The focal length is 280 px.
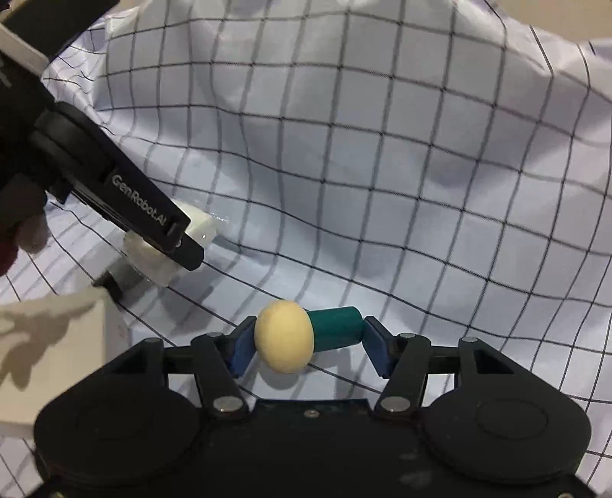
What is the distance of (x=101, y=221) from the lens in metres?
0.255

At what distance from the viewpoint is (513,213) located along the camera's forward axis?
0.142m

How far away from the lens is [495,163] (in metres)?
0.141

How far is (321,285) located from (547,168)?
7.30 inches

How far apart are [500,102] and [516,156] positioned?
0.034 metres

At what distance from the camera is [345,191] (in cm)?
18.2

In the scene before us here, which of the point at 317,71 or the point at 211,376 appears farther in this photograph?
the point at 317,71

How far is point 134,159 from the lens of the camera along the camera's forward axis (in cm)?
20.8

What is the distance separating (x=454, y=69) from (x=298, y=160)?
0.115 m

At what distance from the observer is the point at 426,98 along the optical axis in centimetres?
13.9

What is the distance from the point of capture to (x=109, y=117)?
20.2 cm

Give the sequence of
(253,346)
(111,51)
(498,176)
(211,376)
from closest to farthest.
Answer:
(211,376) → (253,346) → (498,176) → (111,51)

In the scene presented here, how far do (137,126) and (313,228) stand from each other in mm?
188

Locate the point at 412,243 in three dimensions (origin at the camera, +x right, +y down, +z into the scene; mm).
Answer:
(66, -6, 183)

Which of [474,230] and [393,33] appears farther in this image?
[474,230]

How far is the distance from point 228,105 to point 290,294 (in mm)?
152

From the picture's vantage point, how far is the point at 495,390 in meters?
0.054

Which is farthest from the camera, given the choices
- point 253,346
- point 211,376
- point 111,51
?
point 111,51

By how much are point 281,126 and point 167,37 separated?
0.134m

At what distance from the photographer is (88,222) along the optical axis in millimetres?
250

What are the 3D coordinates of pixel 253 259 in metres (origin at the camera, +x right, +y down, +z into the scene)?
(-0.051, 0.006, 0.238)

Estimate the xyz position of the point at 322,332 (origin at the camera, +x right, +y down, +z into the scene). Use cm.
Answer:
(0.4, 3.5, 12.5)

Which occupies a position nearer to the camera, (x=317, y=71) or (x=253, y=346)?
(x=253, y=346)
